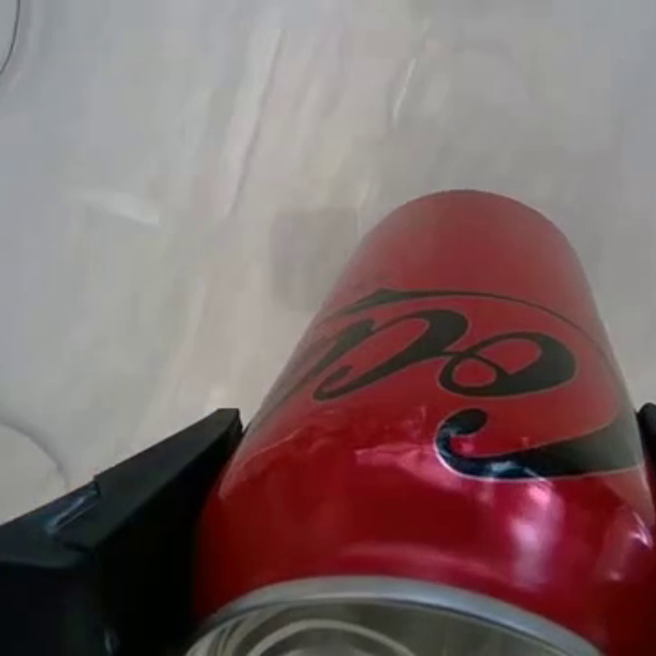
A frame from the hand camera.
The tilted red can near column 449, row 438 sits 4.6 centimeters from the gripper's fingertips.
